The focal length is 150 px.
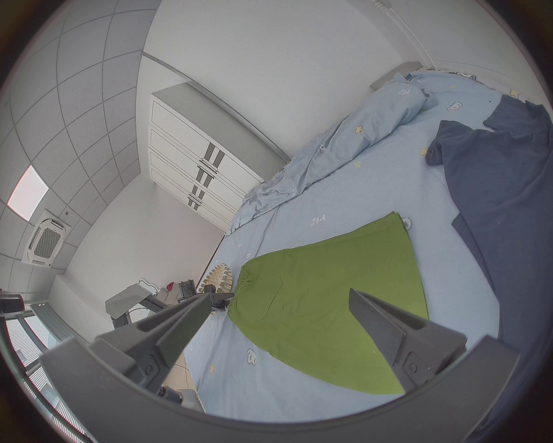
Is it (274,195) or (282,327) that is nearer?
(282,327)

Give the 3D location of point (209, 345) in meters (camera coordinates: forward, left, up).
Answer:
(0.452, 0.259, -0.479)

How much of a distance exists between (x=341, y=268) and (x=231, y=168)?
1458 mm

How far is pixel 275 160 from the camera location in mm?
1643

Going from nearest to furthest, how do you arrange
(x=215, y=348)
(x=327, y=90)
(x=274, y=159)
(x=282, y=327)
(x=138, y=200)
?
1. (x=282, y=327)
2. (x=215, y=348)
3. (x=327, y=90)
4. (x=274, y=159)
5. (x=138, y=200)

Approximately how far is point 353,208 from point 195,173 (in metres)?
1.860

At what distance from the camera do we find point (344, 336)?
0.179m

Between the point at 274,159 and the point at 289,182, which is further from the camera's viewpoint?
the point at 274,159

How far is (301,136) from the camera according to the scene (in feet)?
4.778

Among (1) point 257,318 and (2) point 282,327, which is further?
(1) point 257,318

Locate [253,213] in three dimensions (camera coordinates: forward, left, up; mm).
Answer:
(980, 147, 57)

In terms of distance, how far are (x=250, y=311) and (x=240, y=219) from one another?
866 millimetres

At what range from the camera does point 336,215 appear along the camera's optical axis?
1.264 ft

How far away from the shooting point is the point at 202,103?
1241 mm

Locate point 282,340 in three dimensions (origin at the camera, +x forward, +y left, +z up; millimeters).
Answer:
(234, -13, -220)

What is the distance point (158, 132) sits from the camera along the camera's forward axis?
1258 mm

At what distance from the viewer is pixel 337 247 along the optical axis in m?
0.306

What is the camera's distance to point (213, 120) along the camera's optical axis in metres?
1.274

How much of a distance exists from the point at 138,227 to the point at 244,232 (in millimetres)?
3156

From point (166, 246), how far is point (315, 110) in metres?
3.568

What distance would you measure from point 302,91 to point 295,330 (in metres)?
1.646

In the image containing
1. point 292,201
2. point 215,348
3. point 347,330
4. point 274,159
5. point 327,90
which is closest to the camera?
point 347,330

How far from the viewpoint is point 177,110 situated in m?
1.046
